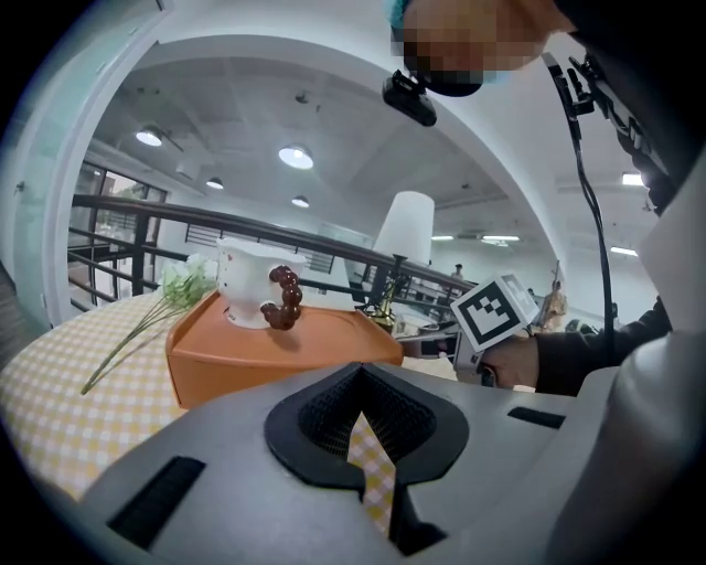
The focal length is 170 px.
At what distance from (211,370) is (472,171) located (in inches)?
160.97

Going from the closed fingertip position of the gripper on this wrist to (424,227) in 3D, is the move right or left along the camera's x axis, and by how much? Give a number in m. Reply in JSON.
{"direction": "right", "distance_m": 0.163}

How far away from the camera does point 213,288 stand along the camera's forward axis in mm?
237

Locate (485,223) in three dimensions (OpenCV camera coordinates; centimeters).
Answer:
(396.3, -174.1, 415.2)

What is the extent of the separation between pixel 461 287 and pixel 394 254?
1.016m

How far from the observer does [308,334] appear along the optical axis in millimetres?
190

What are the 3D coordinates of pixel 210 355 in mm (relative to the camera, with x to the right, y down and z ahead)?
(-115, 60, 100)

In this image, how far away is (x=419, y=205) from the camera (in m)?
0.378

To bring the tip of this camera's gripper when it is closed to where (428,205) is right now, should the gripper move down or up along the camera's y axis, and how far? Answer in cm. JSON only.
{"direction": "up", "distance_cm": 24.4}

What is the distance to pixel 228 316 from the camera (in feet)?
0.521

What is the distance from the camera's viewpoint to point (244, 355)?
11.9 cm

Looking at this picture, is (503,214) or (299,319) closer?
(299,319)

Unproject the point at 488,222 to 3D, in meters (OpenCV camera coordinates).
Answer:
(3.950, -1.740, 4.037)

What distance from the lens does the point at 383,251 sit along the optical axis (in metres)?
0.397

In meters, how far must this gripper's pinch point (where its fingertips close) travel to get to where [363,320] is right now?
0.160

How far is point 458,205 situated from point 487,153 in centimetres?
345.0

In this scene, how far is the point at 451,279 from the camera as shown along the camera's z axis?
107.0 centimetres

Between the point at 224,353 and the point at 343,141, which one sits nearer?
the point at 224,353

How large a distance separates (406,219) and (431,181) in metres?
4.058

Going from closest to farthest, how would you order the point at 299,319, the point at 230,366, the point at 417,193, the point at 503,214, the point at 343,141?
the point at 230,366 → the point at 299,319 → the point at 417,193 → the point at 343,141 → the point at 503,214

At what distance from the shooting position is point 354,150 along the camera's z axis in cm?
294.3

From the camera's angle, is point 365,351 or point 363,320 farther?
point 363,320

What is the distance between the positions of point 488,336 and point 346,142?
383.2 centimetres

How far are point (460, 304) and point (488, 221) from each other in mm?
5640

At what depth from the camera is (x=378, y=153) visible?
116.63 inches

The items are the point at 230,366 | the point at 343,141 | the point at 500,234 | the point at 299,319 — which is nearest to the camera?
the point at 230,366

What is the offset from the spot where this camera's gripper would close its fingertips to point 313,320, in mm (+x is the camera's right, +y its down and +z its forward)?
(-67, 4, 120)
